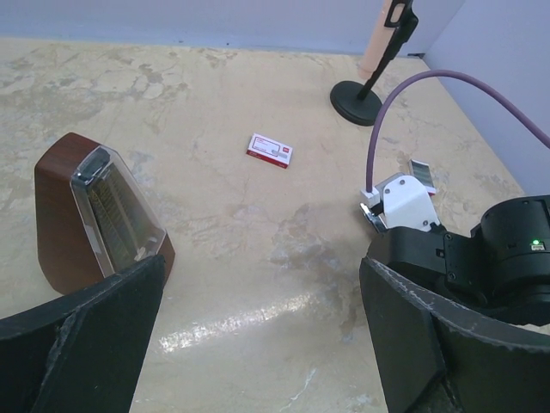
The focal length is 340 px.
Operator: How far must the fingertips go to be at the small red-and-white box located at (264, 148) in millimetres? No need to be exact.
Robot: 400
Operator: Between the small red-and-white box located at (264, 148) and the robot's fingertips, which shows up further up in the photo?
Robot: the small red-and-white box located at (264, 148)
